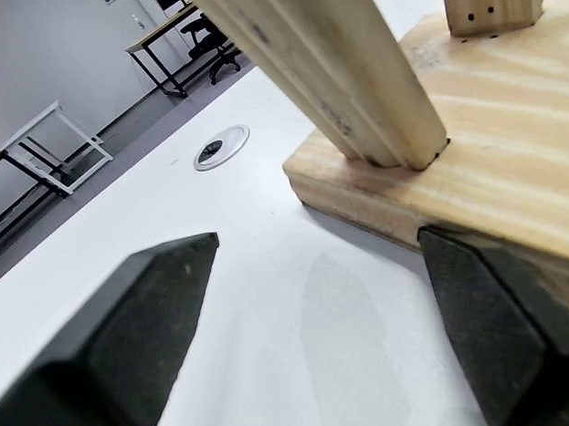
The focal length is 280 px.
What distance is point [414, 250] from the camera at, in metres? about 0.116 metres
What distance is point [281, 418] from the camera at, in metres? about 0.102 metres
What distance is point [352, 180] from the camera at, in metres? about 0.120 metres
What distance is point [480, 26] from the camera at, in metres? about 0.140 metres
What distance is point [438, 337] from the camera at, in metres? about 0.095 metres
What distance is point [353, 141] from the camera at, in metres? about 0.113 metres
